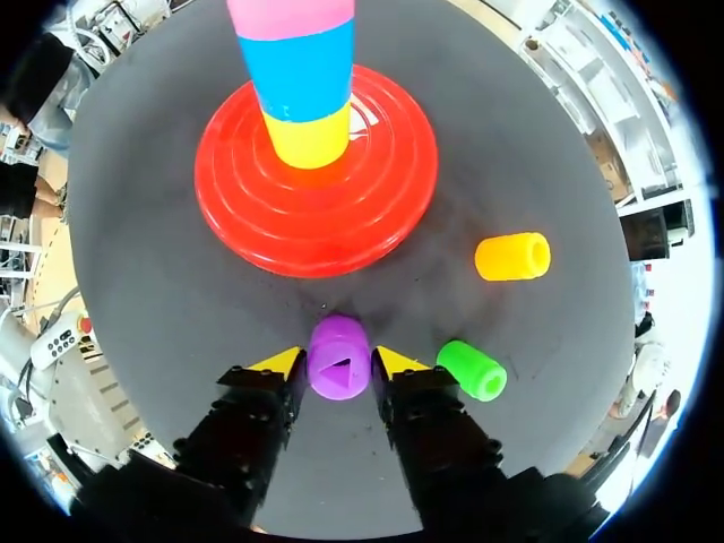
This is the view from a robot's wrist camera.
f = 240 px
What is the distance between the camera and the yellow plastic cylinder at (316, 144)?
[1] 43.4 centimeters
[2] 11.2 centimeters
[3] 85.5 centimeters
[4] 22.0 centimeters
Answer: [2]
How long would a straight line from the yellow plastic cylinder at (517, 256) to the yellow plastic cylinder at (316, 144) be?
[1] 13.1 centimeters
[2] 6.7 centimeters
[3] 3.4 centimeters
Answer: [1]
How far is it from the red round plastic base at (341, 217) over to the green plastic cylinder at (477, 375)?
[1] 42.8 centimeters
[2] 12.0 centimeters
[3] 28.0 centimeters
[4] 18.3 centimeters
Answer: [2]
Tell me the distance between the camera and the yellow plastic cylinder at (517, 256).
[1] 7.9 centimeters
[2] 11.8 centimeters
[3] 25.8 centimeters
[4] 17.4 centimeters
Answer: [2]
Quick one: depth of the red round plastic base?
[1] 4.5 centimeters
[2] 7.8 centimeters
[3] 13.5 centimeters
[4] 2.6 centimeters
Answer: [3]
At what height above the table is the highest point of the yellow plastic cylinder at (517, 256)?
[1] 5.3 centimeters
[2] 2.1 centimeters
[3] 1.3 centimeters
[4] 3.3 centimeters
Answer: [1]
